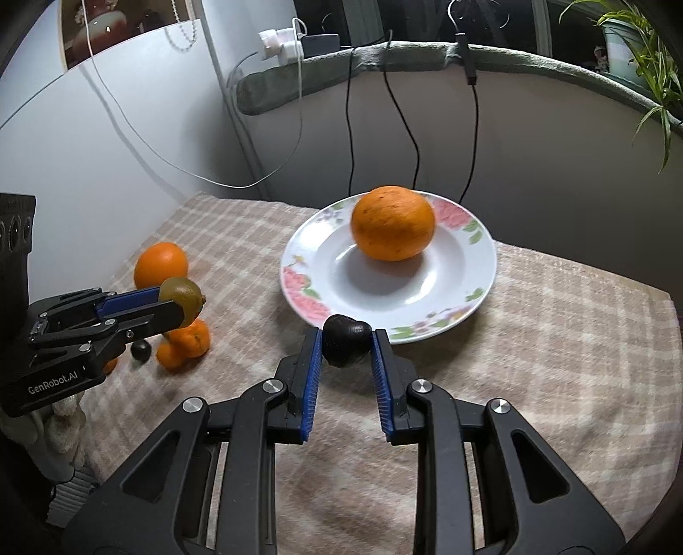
How far should the jaws open to grab the orange in centimeters? Leave out the unit. Answer: 6.9
How far is the checked cloth from me, looking through this camera in centimeters? Leave out the unit. Answer: 14.8
Which is farther away in this picture, the flowered white plate or the small dark fruit? Answer: flowered white plate
